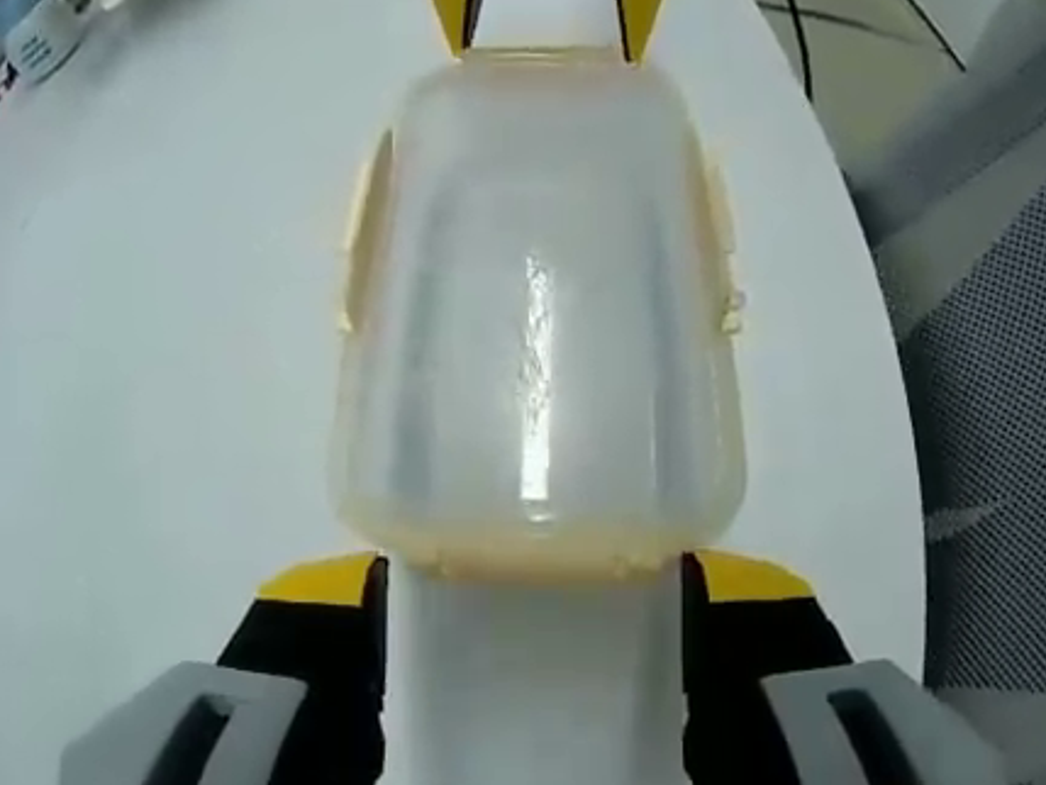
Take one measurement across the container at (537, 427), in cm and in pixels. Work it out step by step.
Real span: about 17.0 cm
Edge pixels: (345, 315), (735, 315)
Apparent span = 735 - 345 = 390 px
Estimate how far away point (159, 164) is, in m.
0.265
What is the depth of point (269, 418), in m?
0.195
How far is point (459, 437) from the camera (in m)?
0.193
